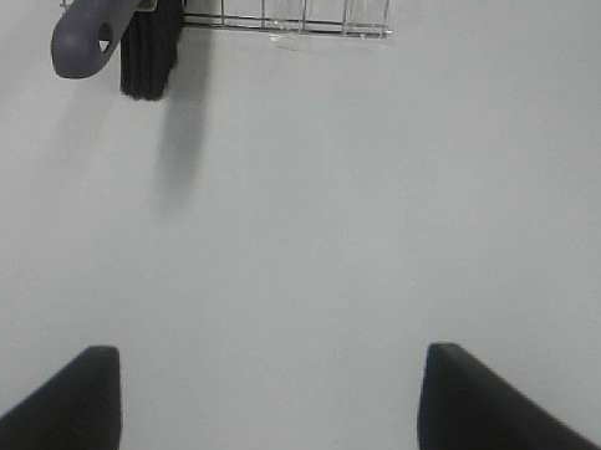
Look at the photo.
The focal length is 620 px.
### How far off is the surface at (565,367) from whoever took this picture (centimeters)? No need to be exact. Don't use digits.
Thirty-eight centimetres

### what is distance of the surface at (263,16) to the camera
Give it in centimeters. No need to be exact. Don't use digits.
Fifty-eight centimetres

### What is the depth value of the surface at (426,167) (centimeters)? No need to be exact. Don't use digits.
Forty-seven centimetres

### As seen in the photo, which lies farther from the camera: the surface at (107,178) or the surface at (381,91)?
The surface at (381,91)

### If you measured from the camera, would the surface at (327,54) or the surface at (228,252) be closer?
The surface at (228,252)

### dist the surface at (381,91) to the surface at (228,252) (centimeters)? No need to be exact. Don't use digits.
Twenty-one centimetres

